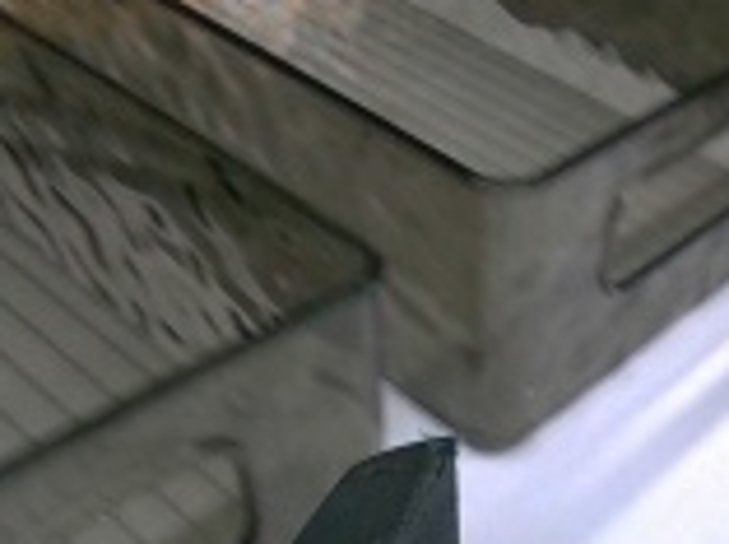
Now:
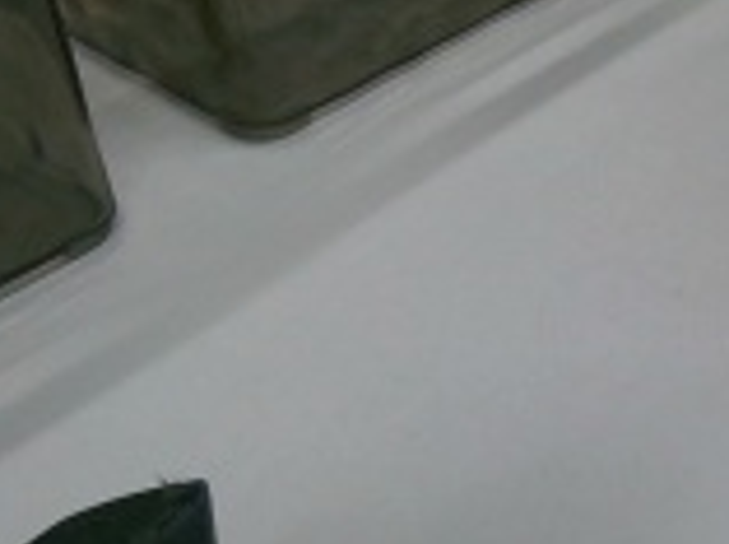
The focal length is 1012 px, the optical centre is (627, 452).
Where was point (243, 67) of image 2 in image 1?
[495, 404]
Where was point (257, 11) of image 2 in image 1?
[515, 366]
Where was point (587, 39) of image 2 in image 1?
out of view
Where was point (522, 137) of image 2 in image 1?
[713, 448]
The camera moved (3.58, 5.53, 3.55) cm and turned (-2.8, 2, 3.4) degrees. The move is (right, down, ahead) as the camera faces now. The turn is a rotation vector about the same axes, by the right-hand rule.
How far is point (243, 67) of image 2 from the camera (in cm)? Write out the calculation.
Match in image 1: (495, 404)
Lens distortion: small
With the camera's turn undone = (495, 404) rotated by (2.8, -2, -3.4) degrees = (454, 363)
Parallax in y = 363 - 67 = 296 px
Pixels from centre = 363 - 452 = -89 px
Depth = (focal length * move down - pixels from centre * move ahead) / parallax = (1012 * 5.53 - (-89) * 3.55) / 296 = (5596.36 - (-315.95)) / 296 = 5912.31 / 296 = 20.0 cm
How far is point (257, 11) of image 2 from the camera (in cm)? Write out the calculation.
Match in image 1: (515, 366)
Lens distortion: small
With the camera's turn undone = (515, 366) rotated by (2.8, -2, -3.4) degrees = (472, 323)
Parallax in y = 323 - 11 = 312 px
Pixels from centre = 323 - 452 = -129 px
Depth = (focal length * move down - pixels from centre * move ahead) / parallax = (1012 * 5.53 - (-129) * 3.55) / 312 = (5596.36 - (-457.95)) / 312 = 6054.31 / 312 = 19.4 cm
